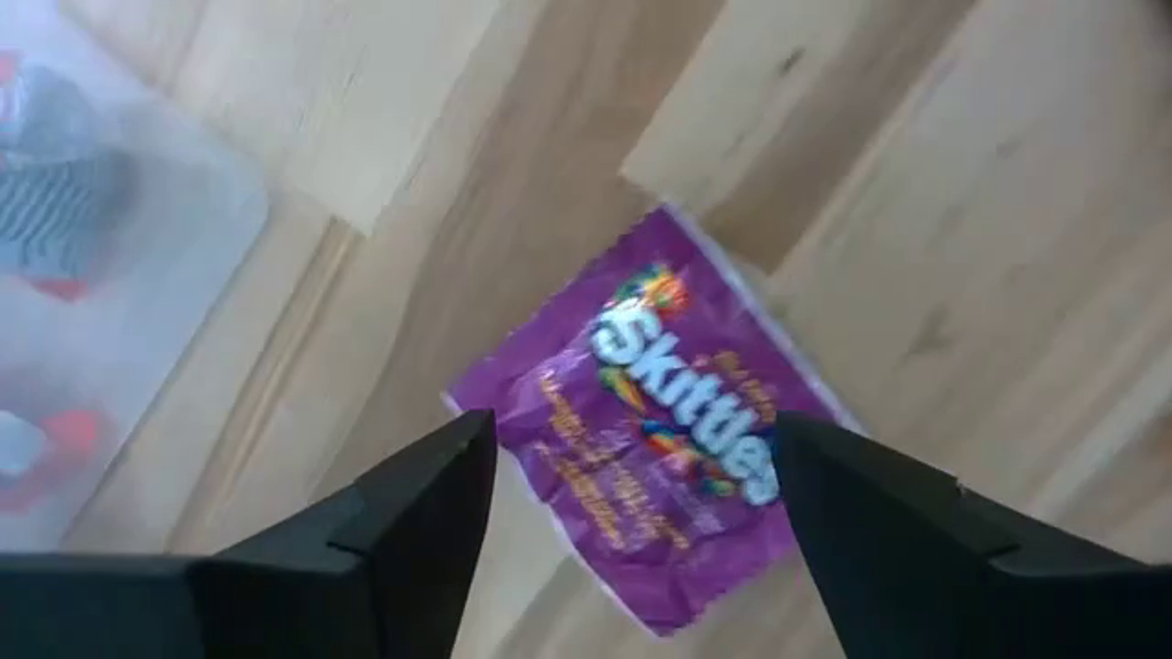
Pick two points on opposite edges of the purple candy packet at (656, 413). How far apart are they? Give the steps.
Physical size ≈ 8.4 cm
Edge pixels: (556, 294), (779, 559)
Size in pixels = √((779 − 556)² + (559 − 294)²) = 346 px
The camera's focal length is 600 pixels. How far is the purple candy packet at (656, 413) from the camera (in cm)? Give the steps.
Depth = focal length × physical size ÷ size in pixels = 600 × 8.4 ÷ 346 = 14.6 cm
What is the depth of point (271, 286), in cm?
16.0
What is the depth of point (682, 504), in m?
0.143
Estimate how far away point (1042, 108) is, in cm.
12.9
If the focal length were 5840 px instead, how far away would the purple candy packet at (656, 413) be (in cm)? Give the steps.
Depth = focal length × physical size ÷ size in pixels = 5840 × 8.4 ÷ 346 = 141.8 cm
